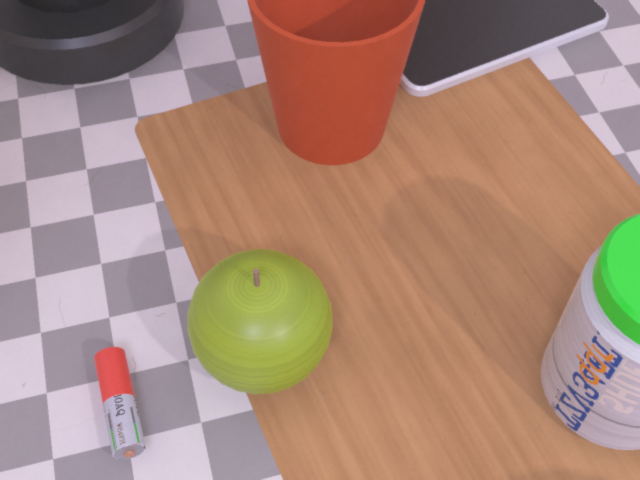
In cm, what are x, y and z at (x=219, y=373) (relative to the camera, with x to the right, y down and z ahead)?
(-4.3, 5.7, 36.2)

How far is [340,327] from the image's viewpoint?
1.359 feet

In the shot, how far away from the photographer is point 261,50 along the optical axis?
42.6cm

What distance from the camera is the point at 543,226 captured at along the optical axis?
1.484 feet

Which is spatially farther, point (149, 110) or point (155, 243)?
point (149, 110)

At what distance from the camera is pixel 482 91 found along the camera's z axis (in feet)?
1.679

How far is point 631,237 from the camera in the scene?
32.7cm

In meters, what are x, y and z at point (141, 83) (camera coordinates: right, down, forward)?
(-0.108, -0.094, 0.513)

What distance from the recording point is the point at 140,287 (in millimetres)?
427

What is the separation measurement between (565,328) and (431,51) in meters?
0.226

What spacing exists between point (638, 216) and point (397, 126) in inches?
7.41

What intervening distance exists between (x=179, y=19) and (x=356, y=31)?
124 millimetres

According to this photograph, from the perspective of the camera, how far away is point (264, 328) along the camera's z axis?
35.0cm

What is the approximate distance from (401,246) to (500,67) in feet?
0.493

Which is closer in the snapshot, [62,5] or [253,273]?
[253,273]

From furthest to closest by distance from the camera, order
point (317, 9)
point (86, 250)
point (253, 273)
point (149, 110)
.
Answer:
point (149, 110) > point (317, 9) > point (86, 250) > point (253, 273)

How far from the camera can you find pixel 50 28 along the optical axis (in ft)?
1.602

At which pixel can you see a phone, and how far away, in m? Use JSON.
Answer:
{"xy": [490, 37], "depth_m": 0.528}
